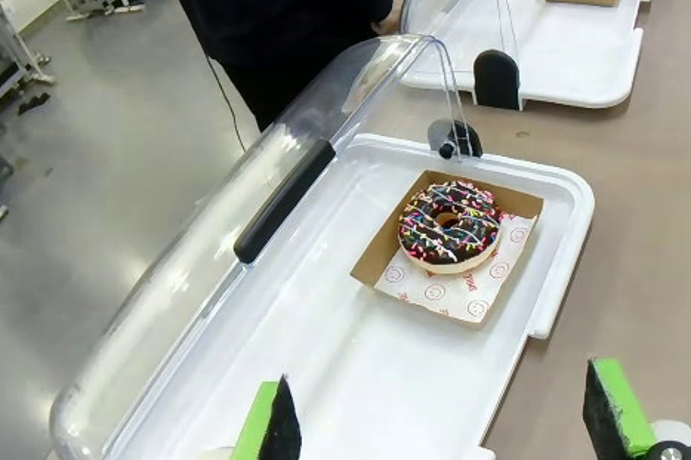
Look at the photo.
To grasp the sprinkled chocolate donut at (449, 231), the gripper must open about 8.9 cm.
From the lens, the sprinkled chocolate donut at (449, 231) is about 47.0 cm away.
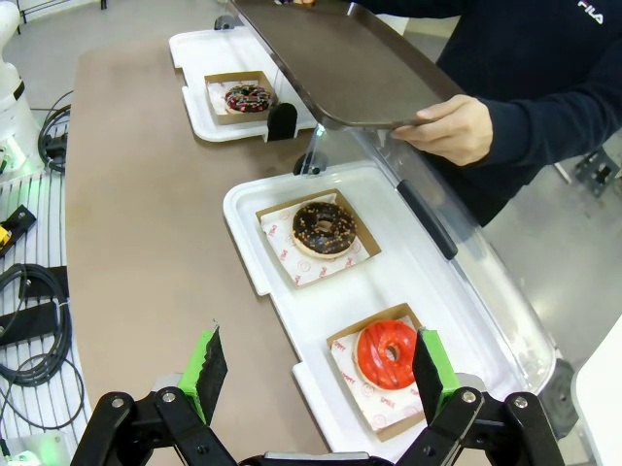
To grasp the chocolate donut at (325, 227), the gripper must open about 9.0 cm.
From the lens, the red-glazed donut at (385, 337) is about 42.3 cm away.
